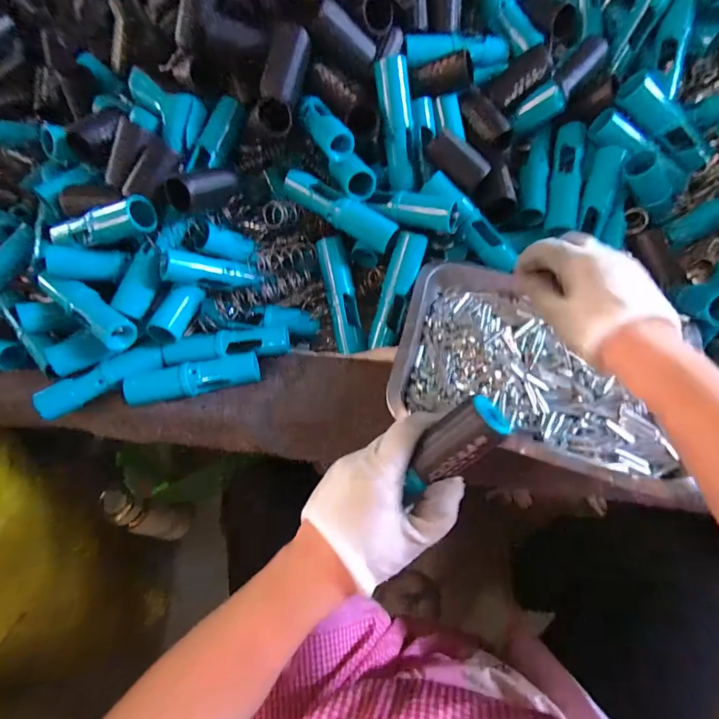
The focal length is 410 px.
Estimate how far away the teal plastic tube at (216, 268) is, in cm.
39.0
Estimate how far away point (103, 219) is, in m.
0.370
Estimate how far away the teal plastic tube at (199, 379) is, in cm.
38.0
